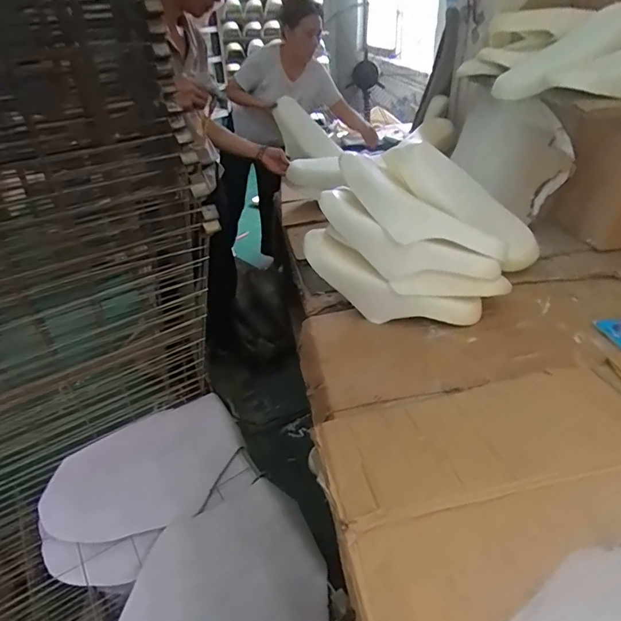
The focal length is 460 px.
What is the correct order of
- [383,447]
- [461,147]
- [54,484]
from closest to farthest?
[383,447] < [54,484] < [461,147]

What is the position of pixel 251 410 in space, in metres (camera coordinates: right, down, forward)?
(-0.240, 0.406, 1.868)

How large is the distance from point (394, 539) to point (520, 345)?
22.35 inches

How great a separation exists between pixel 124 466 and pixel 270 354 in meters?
0.952

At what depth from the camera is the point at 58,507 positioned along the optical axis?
1082mm

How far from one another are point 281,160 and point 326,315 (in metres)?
0.776

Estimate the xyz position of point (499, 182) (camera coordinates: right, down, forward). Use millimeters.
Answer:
(680, -461, 1654)

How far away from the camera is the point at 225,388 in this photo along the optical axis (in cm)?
206.0

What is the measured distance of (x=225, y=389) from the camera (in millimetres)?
2061

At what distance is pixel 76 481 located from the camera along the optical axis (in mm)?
1121

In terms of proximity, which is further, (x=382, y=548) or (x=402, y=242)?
(x=402, y=242)

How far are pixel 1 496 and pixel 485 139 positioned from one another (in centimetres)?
186.8

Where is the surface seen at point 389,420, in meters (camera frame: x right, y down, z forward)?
(0.149, 0.208, 0.866)

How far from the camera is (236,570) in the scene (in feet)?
3.006

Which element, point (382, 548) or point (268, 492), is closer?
point (382, 548)

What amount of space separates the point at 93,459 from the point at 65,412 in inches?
7.00

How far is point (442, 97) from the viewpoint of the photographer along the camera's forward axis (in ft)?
7.188

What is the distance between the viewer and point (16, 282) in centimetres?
78.7

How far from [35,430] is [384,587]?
845mm

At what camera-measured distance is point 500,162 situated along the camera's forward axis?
165.5cm

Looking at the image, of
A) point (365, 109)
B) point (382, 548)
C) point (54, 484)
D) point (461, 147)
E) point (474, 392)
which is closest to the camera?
point (382, 548)

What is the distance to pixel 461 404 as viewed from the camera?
34.18 inches

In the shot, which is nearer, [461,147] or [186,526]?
[186,526]
